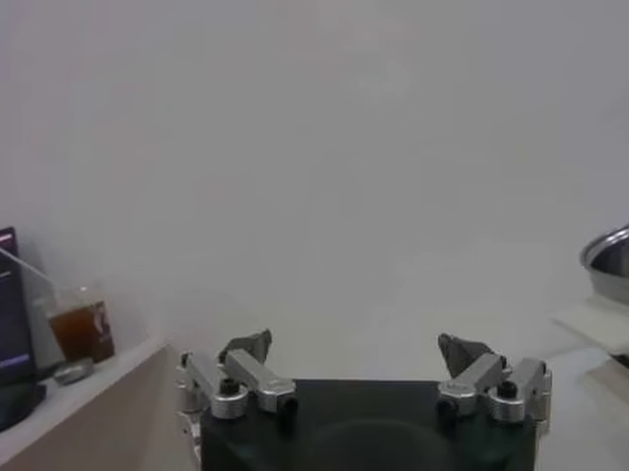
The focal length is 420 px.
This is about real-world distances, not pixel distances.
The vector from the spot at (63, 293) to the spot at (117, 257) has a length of 4.0 inches.
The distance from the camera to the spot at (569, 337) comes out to 25.2 inches.
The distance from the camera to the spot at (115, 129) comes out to 27.8 inches.
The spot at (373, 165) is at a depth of 25.9 inches.
